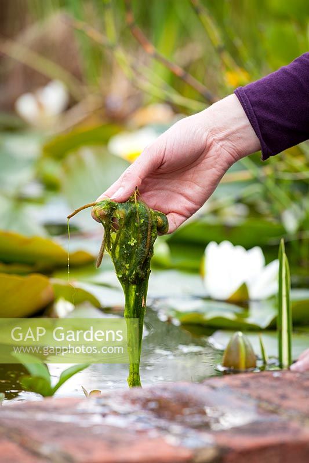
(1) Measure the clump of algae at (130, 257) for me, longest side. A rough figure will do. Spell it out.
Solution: eighteen centimetres
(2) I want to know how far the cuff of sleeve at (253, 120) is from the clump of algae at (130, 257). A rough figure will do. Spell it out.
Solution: nineteen centimetres
